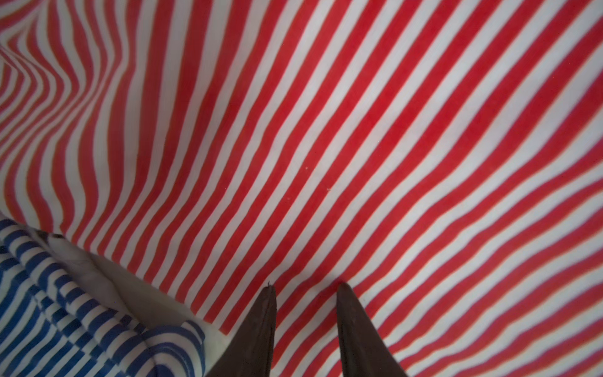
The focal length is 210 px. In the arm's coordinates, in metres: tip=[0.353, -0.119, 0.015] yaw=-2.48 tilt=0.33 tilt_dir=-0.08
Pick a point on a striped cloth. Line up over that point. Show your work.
Striped cloth: pixel (239, 144)
Spot straight below the gripper: (304, 293)
Gap right in the image: about -0.029 m
Gap up in the image: about 0.066 m
Image right, in the arm's axes = (cos(yaw), sin(yaw)) = (cos(-2.48), sin(-2.48)) = (-0.789, -0.614)
Image up, in the arm's axes = (-sin(yaw), cos(yaw)) = (0.614, -0.789)
Move = gap right * image right + gap up * image up = -0.029 * (-0.789, -0.614) + 0.066 * (0.614, -0.789) = (0.063, -0.034) m
Goal = tip + move = (0.353, -0.119) + (0.063, -0.034) = (0.416, -0.153) m
Distance to move = sqrt(0.063^2 + (-0.034)^2) = 0.072 m
Already lined up (within 0.02 m)? 0.072 >= 0.02, so no
